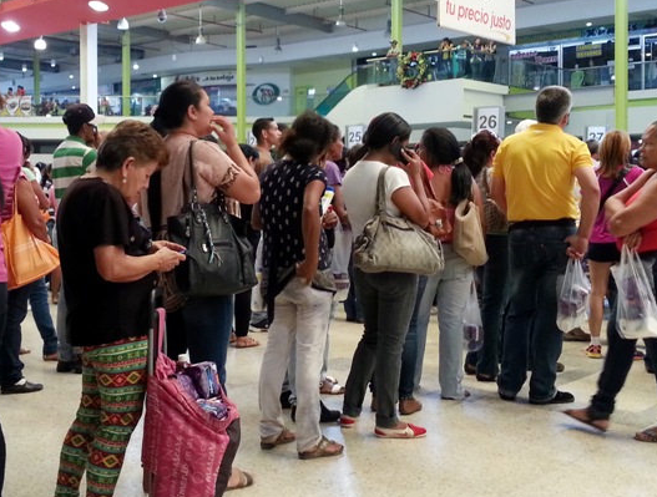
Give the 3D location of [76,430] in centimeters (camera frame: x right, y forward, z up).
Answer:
(-79, 251, -57)

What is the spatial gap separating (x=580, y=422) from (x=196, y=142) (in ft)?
7.57

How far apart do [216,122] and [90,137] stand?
1793mm

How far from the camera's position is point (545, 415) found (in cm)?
405

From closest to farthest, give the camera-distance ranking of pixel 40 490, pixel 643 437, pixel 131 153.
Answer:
pixel 131 153 → pixel 40 490 → pixel 643 437

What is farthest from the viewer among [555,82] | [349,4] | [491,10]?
[349,4]

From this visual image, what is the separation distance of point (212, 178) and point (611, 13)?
19.0m

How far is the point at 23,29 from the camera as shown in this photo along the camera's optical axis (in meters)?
16.9

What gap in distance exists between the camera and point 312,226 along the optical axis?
10.3 ft

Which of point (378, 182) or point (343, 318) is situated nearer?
point (378, 182)

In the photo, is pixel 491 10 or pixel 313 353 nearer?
pixel 313 353

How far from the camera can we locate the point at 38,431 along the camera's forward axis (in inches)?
142

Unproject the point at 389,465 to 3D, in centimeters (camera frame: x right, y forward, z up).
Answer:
(24, 329, -87)

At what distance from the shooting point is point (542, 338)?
13.6ft

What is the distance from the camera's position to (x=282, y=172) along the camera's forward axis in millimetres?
3295

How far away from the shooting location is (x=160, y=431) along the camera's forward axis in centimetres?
234

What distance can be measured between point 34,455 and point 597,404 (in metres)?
2.51

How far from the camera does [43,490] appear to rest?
2943mm

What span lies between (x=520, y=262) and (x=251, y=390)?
5.24 ft

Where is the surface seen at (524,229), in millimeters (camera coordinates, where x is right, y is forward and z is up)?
(985, 4126, 98)

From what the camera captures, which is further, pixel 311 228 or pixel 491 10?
pixel 491 10

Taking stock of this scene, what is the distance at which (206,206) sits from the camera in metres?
2.85

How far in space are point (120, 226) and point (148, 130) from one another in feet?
1.10
